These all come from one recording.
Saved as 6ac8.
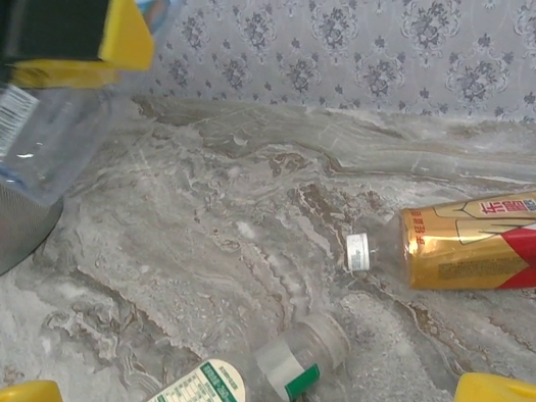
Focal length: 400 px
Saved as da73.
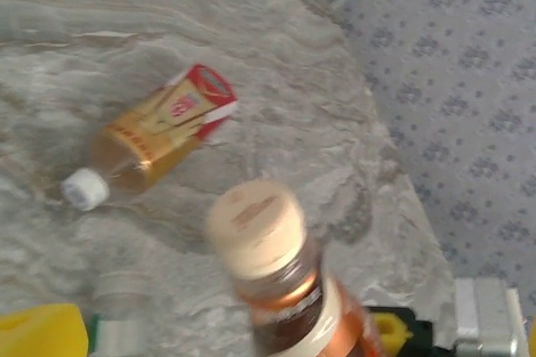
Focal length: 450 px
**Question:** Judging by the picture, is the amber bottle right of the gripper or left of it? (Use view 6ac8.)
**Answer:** right

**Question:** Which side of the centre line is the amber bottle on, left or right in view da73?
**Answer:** left

